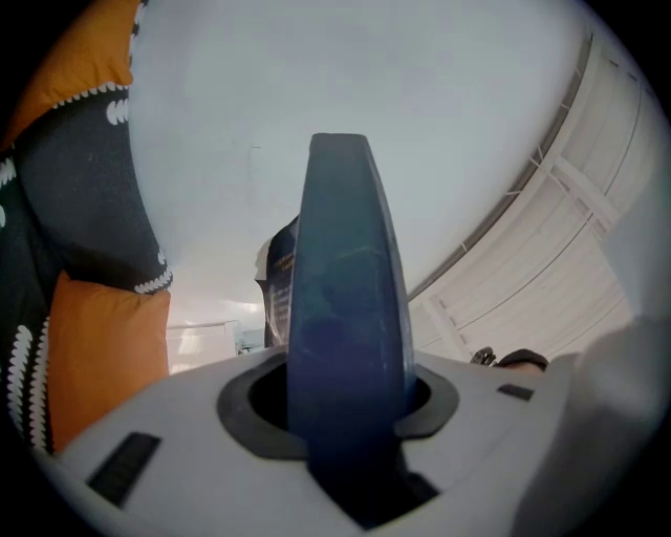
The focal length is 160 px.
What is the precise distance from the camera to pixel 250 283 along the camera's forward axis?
49.4cm

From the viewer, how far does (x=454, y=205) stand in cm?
47.2

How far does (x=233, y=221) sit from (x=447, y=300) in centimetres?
194.3

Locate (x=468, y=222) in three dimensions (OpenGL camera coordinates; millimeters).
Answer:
(614, 211, -600)

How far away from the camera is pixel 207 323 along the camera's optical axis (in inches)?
25.23

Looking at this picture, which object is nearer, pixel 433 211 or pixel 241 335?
pixel 433 211

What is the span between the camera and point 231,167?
0.217m

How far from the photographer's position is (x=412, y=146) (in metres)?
0.275

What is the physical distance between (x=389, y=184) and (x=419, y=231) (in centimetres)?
27.4

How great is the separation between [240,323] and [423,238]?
3.112 ft

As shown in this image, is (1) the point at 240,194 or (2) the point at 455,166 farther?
(2) the point at 455,166

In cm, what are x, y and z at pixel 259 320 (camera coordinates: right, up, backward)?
(-39.7, -27.2, -74.9)

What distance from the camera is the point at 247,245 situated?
1.210ft

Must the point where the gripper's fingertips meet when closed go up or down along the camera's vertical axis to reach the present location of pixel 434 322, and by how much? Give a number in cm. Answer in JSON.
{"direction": "down", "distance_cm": 57.6}

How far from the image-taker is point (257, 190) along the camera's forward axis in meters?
0.269

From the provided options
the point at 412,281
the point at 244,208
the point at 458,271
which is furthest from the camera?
the point at 458,271

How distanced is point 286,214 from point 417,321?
2.043 meters

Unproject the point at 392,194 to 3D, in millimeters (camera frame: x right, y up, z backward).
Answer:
(145, 189, -374)

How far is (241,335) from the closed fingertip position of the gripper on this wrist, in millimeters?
941

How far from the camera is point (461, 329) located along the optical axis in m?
1.489

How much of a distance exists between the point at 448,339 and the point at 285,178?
6.718 ft

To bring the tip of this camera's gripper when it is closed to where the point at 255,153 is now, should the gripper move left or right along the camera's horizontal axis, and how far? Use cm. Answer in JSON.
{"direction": "left", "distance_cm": 14.4}

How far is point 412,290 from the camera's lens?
1139mm

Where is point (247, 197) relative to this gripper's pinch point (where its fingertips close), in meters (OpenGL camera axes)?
(-0.182, 0.192, -0.163)

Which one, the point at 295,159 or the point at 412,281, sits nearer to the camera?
the point at 295,159

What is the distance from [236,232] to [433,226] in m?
0.643

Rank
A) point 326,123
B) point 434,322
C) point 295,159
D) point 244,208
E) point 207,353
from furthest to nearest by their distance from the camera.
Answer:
point 434,322 → point 207,353 → point 244,208 → point 295,159 → point 326,123
